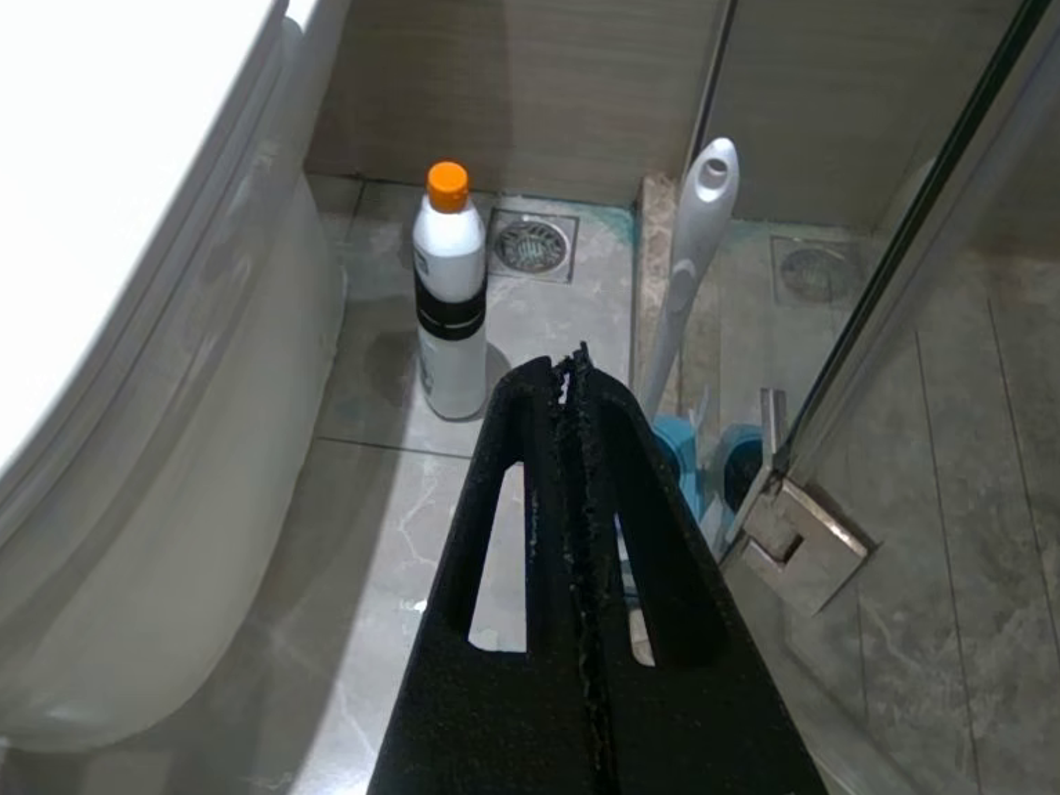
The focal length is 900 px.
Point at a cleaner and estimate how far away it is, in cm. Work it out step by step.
Location: (451, 295)
Endpoints: (414, 293), (487, 289)
Size in the image = √((487 - 414)² + (293 - 289)²) = 73 px
Actual size ≈ 6.2 cm
Distance from the camera = focal length · actual size / size in the image = 900 · 6.2 / 73 = 76.4 cm
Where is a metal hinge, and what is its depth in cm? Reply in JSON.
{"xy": [807, 544], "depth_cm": 47.5}
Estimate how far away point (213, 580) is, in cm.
75.2
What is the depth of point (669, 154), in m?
0.98
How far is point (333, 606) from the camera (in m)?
0.79
